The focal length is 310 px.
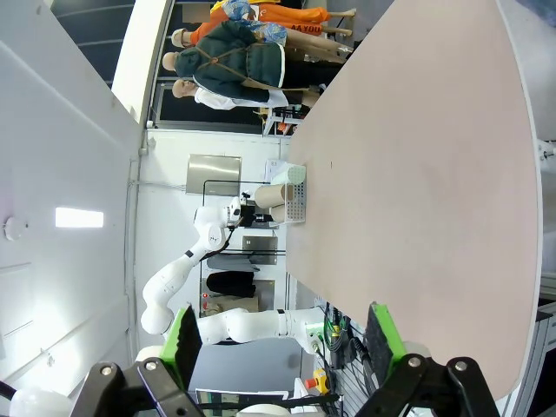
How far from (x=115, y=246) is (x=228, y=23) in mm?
2894

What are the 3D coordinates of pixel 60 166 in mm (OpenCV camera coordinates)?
(-1789, -445, 2129)

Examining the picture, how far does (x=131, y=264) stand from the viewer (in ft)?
13.49

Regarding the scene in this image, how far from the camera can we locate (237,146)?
455.8 cm

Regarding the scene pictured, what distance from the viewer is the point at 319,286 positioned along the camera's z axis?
0.88 meters

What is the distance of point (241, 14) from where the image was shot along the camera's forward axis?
80.88 inches

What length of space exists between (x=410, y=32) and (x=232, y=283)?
4021 millimetres

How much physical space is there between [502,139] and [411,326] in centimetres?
28.8

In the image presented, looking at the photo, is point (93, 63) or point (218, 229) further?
point (93, 63)

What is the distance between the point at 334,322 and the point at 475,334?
0.82 m

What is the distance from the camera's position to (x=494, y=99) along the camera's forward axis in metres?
0.27

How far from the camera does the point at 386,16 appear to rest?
0.49 metres

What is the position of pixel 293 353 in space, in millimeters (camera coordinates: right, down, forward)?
(214, 1976, 4437)

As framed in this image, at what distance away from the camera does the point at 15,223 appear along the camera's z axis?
4.976 feet

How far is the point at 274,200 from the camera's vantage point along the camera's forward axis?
1.07 meters

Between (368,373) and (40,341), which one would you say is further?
(40,341)

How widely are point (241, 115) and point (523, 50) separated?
4144mm

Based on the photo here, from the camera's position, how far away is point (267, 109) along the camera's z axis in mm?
3453

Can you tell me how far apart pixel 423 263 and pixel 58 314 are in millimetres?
2775

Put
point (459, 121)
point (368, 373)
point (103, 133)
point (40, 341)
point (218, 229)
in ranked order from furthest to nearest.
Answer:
point (103, 133) → point (40, 341) → point (218, 229) → point (368, 373) → point (459, 121)

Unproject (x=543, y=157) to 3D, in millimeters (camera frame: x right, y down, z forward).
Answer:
(862, -205, 754)

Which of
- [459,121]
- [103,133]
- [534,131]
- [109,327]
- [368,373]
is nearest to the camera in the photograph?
[534,131]

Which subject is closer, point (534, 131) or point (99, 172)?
point (534, 131)
